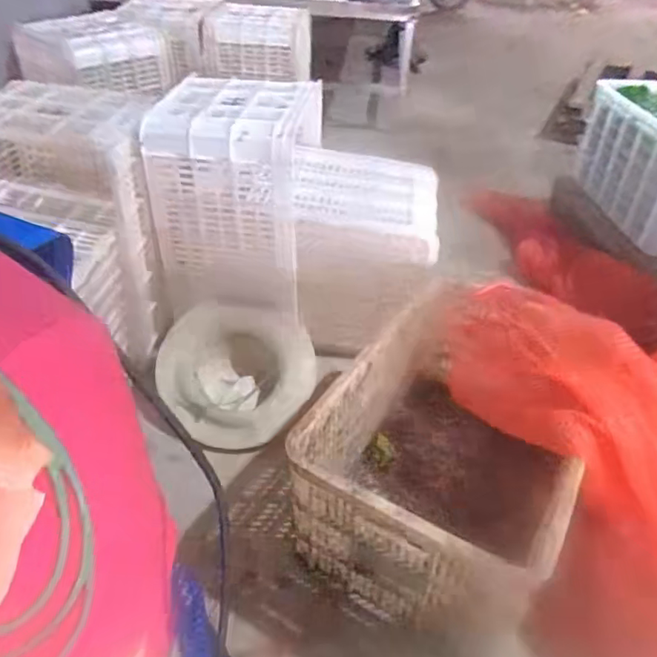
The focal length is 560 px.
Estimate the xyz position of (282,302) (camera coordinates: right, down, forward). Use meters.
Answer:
(-0.094, -0.053, 1.164)

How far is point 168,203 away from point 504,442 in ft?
2.51

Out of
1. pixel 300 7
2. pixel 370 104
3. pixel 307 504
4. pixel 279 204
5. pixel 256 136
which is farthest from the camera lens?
pixel 370 104

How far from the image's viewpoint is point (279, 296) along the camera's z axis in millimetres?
1159

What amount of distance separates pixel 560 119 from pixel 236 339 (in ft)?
6.87

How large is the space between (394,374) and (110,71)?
3.309 ft

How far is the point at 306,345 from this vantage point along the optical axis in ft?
3.62

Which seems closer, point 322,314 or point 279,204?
point 279,204

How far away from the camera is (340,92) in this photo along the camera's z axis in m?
2.41

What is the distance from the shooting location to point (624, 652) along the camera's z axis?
2.748 ft

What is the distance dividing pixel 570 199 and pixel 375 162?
2.359ft

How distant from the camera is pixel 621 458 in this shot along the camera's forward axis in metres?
0.83

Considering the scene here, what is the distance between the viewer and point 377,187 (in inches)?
46.72

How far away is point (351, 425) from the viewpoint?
928mm

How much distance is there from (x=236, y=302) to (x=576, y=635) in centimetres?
84.0

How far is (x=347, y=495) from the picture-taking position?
2.302 feet

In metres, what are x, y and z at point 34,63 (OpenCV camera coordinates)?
(-0.734, -0.662, 1.410)

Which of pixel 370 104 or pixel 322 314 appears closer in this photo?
pixel 322 314

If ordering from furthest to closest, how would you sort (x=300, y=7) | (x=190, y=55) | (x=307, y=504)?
1. (x=300, y=7)
2. (x=190, y=55)
3. (x=307, y=504)

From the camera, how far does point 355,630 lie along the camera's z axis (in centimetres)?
84.5

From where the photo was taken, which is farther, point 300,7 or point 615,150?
point 300,7

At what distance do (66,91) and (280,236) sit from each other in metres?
0.47

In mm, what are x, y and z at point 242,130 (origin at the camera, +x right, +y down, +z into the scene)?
(-142, -325, 928)
